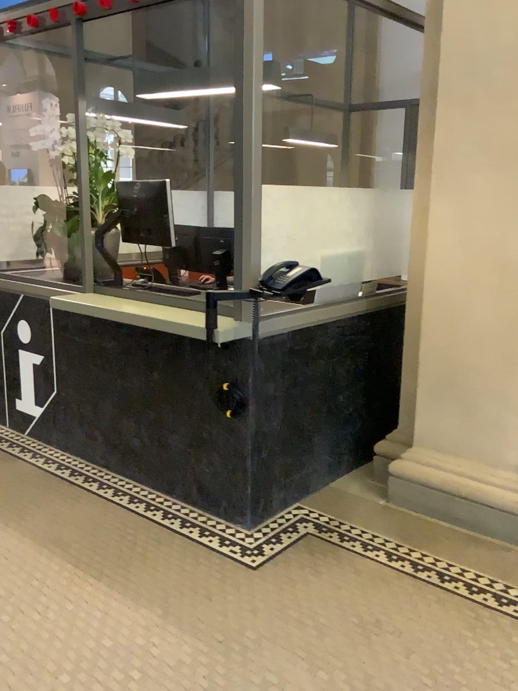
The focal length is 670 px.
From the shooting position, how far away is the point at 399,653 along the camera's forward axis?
2311 millimetres

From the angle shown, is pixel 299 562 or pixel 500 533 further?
pixel 500 533

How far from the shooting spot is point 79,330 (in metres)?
3.79

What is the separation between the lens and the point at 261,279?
2.79 meters

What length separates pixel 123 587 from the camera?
2.68m

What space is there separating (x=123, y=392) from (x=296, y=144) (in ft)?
5.36

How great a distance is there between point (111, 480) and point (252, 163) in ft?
6.11

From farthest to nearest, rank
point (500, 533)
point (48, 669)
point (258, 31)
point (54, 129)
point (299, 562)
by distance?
point (54, 129) > point (500, 533) > point (299, 562) > point (258, 31) > point (48, 669)

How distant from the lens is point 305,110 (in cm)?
362

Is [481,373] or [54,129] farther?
[54,129]

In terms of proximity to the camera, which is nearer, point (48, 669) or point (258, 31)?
point (48, 669)

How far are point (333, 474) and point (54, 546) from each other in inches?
58.4

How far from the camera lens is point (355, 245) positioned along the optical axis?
356 cm

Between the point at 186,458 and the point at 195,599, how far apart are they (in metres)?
0.86

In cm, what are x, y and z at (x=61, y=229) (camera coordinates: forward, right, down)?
(416, -123, -72)

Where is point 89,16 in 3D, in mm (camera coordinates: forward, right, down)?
(3304, -842, -1633)

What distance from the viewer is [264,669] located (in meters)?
2.24

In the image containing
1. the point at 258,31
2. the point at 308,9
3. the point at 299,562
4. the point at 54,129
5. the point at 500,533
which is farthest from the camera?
the point at 54,129

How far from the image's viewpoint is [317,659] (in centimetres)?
228

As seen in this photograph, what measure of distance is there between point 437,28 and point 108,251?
227 centimetres

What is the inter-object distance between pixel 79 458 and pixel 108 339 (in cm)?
77

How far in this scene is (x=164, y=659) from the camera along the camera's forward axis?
227 centimetres

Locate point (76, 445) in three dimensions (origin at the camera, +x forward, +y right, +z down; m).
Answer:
(3.95, -1.07, 0.59)
